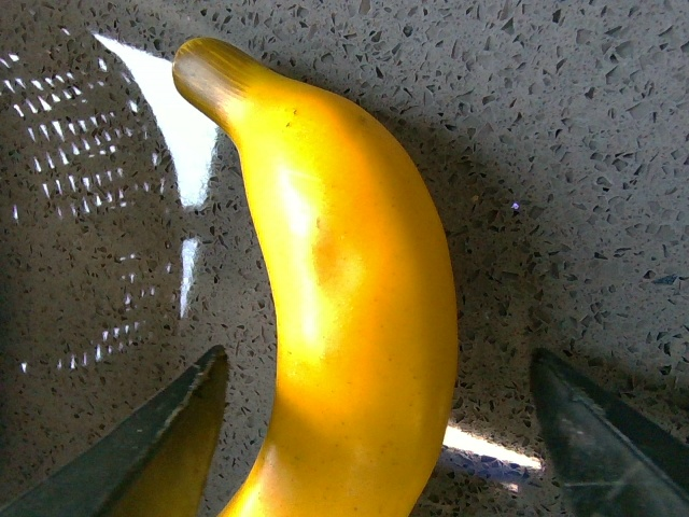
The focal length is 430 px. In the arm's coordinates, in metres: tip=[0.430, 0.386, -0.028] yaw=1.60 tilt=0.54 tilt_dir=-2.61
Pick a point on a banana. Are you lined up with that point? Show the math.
Banana: pixel (350, 232)
Where the gripper would land: (378, 359)
Error right in the image ≈ -0.001 m
Error up in the image ≈ 0.029 m
Image right, in the arm's axes = (cos(yaw), sin(yaw)) = (cos(1.60), sin(1.60)) = (-0.029, 1.000)
Image up, in the arm's axes = (-sin(yaw), cos(yaw)) = (-1.000, -0.029)
Move = error right · image right + error up · image up = -0.001 · (-0.029, 1.000) + 0.029 · (-1.000, -0.029) = (-0.029, -0.002) m
New position = tip + move = (0.430, 0.386) + (-0.029, -0.002) = (0.401, 0.384) m
Length of the move = √((-0.029)² + (-0.002)²) = 0.029 m
Lined up (within 0.02 m)? 0.029 ≥ 0.02, so no
